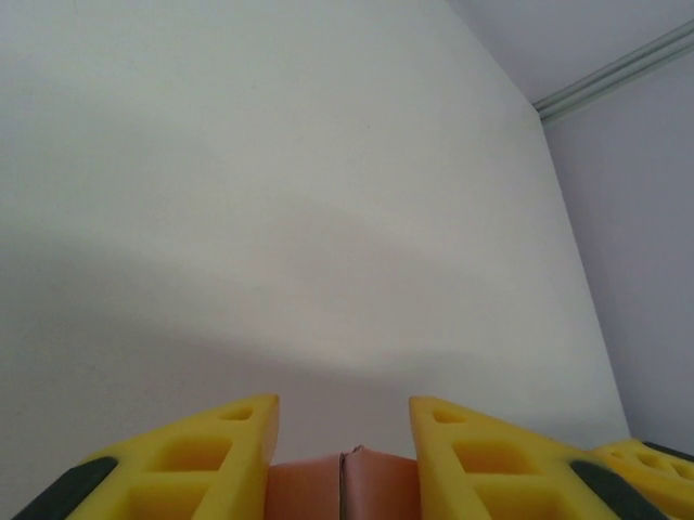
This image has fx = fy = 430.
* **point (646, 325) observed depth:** 65.2 centimeters.
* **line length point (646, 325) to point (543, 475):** 74.0 centimeters.
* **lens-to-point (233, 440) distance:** 7.0 centimeters.
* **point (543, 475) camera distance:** 6.3 centimeters.
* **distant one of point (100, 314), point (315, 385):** Point (315, 385).
